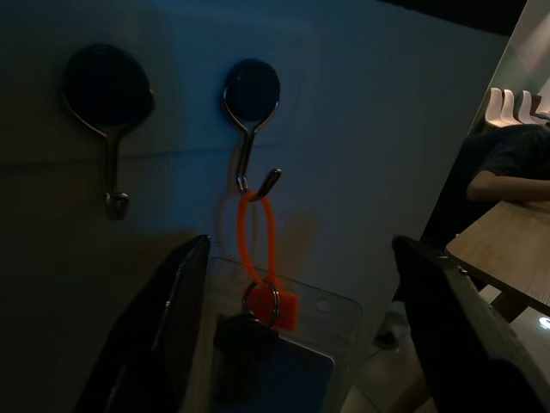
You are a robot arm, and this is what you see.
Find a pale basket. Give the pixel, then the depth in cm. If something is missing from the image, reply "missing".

missing

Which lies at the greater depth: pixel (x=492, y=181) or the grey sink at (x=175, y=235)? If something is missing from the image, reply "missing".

missing

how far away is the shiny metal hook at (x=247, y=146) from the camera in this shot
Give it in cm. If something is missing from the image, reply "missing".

12.1

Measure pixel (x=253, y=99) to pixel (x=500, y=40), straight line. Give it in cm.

19.2

